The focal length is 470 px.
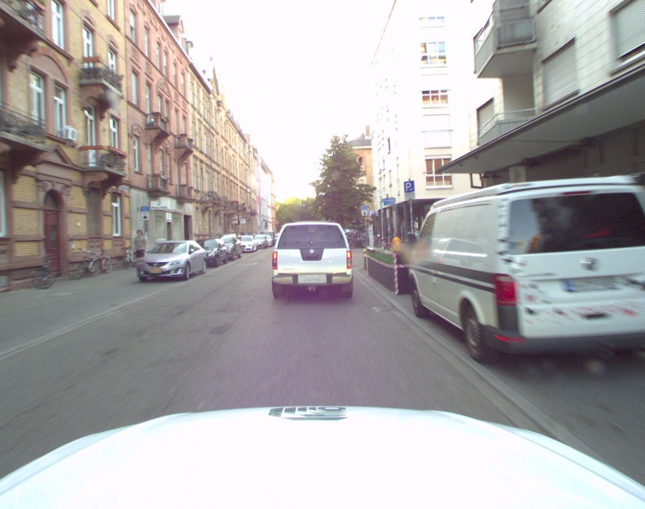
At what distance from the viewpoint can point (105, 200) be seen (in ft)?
69.0

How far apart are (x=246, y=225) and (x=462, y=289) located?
219ft

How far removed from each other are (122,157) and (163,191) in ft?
21.0

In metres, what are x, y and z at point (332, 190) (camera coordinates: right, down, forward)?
(0.94, -7.07, 51.77)

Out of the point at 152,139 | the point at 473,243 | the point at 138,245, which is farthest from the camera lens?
the point at 152,139

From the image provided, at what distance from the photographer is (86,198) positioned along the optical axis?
1923cm

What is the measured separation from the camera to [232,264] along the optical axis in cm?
2438

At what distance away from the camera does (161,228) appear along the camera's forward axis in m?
29.9

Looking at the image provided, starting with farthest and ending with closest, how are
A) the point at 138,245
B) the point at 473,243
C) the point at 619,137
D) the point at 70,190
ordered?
the point at 138,245
the point at 70,190
the point at 619,137
the point at 473,243

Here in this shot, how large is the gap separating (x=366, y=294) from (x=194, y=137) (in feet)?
104

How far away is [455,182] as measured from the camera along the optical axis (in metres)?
32.4

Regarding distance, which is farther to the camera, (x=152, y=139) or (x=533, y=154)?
(x=152, y=139)

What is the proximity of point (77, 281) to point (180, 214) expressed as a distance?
1680 centimetres

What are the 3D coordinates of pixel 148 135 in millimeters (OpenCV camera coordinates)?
(-10149, -6813, 26495)

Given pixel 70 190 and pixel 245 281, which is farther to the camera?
pixel 70 190

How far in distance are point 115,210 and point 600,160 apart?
66.3 feet

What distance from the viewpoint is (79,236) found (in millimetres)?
18506

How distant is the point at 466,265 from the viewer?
5706mm

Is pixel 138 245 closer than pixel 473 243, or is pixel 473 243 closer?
pixel 473 243

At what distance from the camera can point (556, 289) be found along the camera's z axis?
15.8 ft

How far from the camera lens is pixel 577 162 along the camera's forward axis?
1273 cm

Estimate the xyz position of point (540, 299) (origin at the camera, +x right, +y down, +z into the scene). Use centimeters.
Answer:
(214, 42, 484)

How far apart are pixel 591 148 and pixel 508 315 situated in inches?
364
